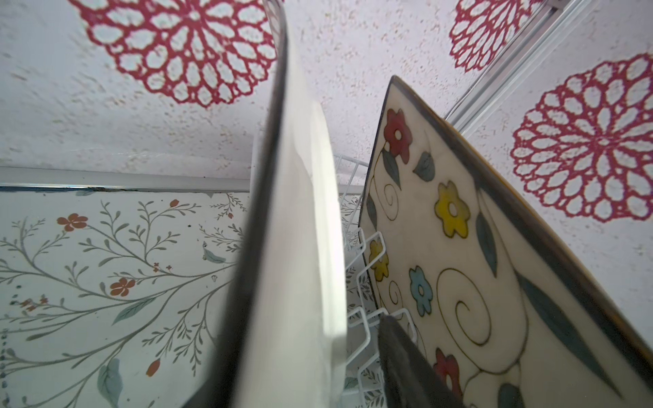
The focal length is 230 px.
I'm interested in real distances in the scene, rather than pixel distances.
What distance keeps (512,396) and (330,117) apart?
0.33 metres

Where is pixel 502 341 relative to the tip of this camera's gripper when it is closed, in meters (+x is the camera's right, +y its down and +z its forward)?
(0.087, 0.014, 0.017)

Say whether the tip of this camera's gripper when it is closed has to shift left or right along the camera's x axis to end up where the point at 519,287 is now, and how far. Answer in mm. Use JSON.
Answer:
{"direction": "right", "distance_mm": 84}

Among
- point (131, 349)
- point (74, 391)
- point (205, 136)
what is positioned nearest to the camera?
point (74, 391)

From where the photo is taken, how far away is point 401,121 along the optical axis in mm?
178

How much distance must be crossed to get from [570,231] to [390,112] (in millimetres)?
374

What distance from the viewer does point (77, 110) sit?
226 mm

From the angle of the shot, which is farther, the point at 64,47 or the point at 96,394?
the point at 64,47

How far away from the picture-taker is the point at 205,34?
223mm

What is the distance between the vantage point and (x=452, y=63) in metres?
0.37

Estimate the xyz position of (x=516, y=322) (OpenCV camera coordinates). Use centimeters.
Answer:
(8.6, 5.1, 10.2)

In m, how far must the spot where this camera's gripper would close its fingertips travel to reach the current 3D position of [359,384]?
0.18

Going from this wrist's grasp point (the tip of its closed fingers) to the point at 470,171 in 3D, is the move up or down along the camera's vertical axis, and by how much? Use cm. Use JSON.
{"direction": "up", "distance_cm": 6.3}

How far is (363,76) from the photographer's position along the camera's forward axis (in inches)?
12.79

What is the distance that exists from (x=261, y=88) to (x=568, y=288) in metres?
0.30

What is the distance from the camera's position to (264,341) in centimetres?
8.8

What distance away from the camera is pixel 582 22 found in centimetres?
33.8

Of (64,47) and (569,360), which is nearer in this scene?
(569,360)

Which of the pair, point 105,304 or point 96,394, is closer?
point 96,394

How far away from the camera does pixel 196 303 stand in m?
0.21

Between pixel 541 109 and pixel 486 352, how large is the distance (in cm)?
42.8

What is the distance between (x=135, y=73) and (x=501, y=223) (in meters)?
0.32

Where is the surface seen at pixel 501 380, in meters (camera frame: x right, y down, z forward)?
(0.086, 0.083, 0.111)

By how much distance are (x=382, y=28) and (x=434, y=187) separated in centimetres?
23.3

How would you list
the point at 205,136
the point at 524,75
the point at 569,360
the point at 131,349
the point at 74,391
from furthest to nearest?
1. the point at 524,75
2. the point at 205,136
3. the point at 131,349
4. the point at 74,391
5. the point at 569,360

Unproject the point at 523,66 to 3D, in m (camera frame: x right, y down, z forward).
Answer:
(0.334, -0.208, 0.382)

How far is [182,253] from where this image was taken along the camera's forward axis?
23.3 cm
